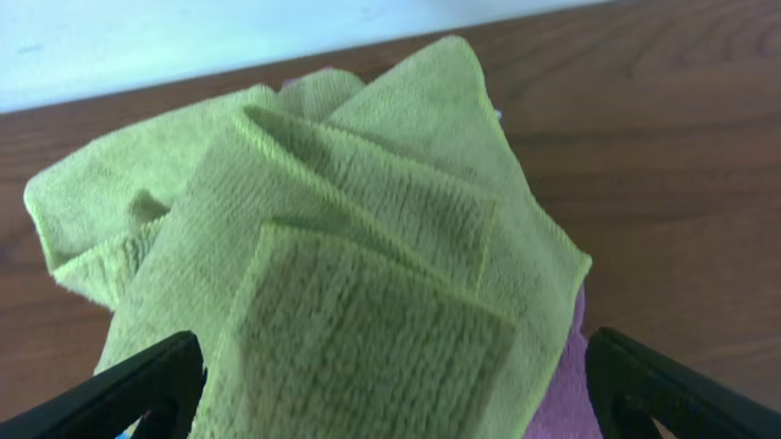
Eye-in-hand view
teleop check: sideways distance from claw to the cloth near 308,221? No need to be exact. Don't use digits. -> left three centimetres
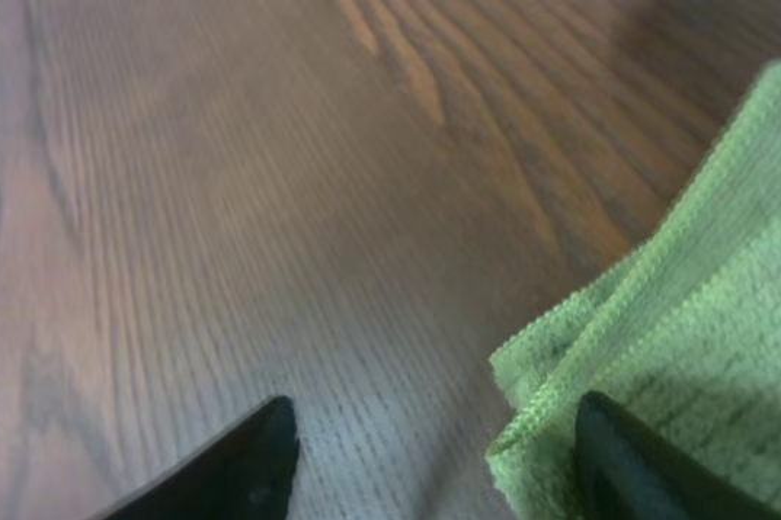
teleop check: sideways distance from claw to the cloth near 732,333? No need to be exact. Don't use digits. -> right seven centimetres
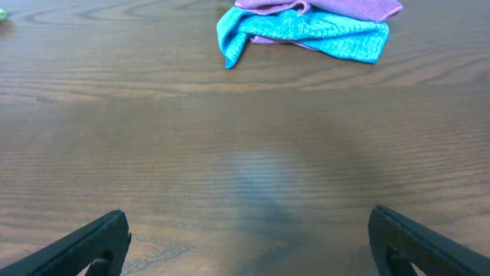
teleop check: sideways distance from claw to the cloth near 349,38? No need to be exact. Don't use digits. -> right fourteen centimetres
